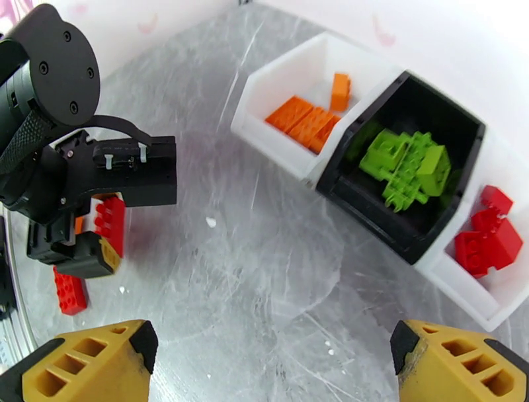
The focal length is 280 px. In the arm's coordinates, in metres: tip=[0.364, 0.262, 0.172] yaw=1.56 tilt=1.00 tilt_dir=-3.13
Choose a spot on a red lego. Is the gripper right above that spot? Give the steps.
Red lego: pixel (70, 289)
Where the gripper would land: (281, 344)
Gap right in the picture ≈ -0.239 m
Gap up in the picture ≈ 0.033 m
Picture right, in the arm's axes = (cos(yaw), sin(yaw)) = (cos(1.56), sin(1.56)) = (0.011, 1.000)
Picture up, in the arm's axes = (-sin(yaw), cos(yaw)) = (-1.000, 0.011)
Move = gap right × picture right + gap up × picture up = -0.239 × (0.011, 1.000) + 0.033 × (-1.000, 0.011) = (-0.036, -0.239) m
New position = tip + move = (0.364, 0.262) + (-0.036, -0.239) = (0.328, 0.023) m
Distance to move = √((-0.036)² + (-0.239)²) = 0.242 m
Lined up (within 0.02 m)? 0.242 ≥ 0.02, so no
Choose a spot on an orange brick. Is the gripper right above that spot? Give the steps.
Orange brick: pixel (296, 108)
Where the gripper would land: (281, 344)
Gap right in the picture ≈ 0.027 m
Gap up in the picture ≈ 0.268 m
Picture right, in the arm's axes = (cos(yaw), sin(yaw)) = (cos(1.56), sin(1.56)) = (0.011, 1.000)
Picture up, in the arm's axes = (-sin(yaw), cos(yaw)) = (-1.000, 0.011)
Move = gap right × picture right + gap up × picture up = 0.027 × (0.011, 1.000) + 0.268 × (-1.000, 0.011) = (-0.268, 0.030) m
New position = tip + move = (0.364, 0.262) + (-0.268, 0.030) = (0.096, 0.292) m
Distance to move = √((-0.268)² + 0.030²) = 0.270 m
Lined up (within 0.02 m)? 0.270 ≥ 0.02, so no
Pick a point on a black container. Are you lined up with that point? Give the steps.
Black container: pixel (410, 106)
Where the gripper would land: (281, 344)
Gap right in the picture ≈ 0.165 m
Gap up in the picture ≈ 0.242 m
Picture right, in the arm's axes = (cos(yaw), sin(yaw)) = (cos(1.56), sin(1.56)) = (0.011, 1.000)
Picture up, in the arm's axes = (-sin(yaw), cos(yaw)) = (-1.000, 0.011)
Move = gap right × picture right + gap up × picture up = 0.165 × (0.011, 1.000) + 0.242 × (-1.000, 0.011) = (-0.240, 0.168) m
New position = tip + move = (0.364, 0.262) + (-0.240, 0.168) = (0.124, 0.430) m
Distance to move = √((-0.240)² + 0.168²) = 0.293 m
Lined up (within 0.02 m)? 0.293 ≥ 0.02, so no
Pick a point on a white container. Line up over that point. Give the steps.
White container: pixel (303, 71)
Where the gripper would land: (281, 344)
Gap right in the picture ≈ 0.039 m
Gap up in the picture ≈ 0.304 m
Picture right, in the arm's axes = (cos(yaw), sin(yaw)) = (cos(1.56), sin(1.56)) = (0.011, 1.000)
Picture up, in the arm's axes = (-sin(yaw), cos(yaw)) = (-1.000, 0.011)
Move = gap right × picture right + gap up × picture up = 0.039 × (0.011, 1.000) + 0.304 × (-1.000, 0.011) = (-0.304, 0.042) m
New position = tip + move = (0.364, 0.262) + (-0.304, 0.042) = (0.060, 0.304) m
Distance to move = √((-0.304)² + 0.042²) = 0.307 m
Lined up before moving (within 0.02 m)? 0.307 ≥ 0.02, so no
